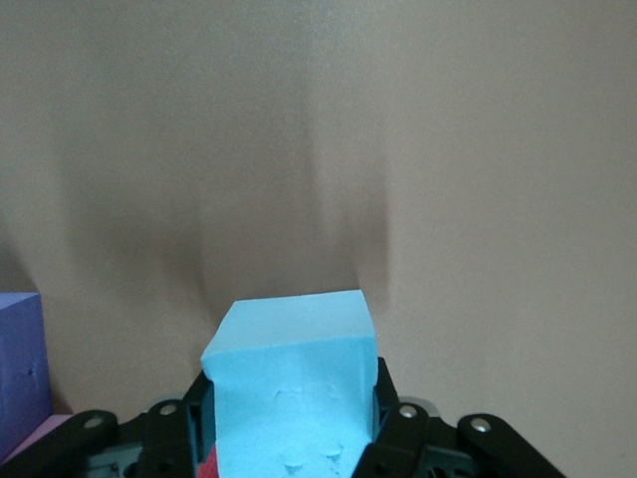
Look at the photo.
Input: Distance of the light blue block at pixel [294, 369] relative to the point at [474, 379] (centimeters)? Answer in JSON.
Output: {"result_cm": 11.5}
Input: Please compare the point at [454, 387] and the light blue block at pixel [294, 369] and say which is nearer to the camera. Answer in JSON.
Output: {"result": "light blue block at pixel [294, 369]"}
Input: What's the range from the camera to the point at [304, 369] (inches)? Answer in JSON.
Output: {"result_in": 5.0}
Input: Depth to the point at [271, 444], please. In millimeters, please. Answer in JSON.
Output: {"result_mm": 130}
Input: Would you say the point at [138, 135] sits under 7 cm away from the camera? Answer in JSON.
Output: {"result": false}
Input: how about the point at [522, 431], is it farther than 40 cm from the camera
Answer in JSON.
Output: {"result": false}
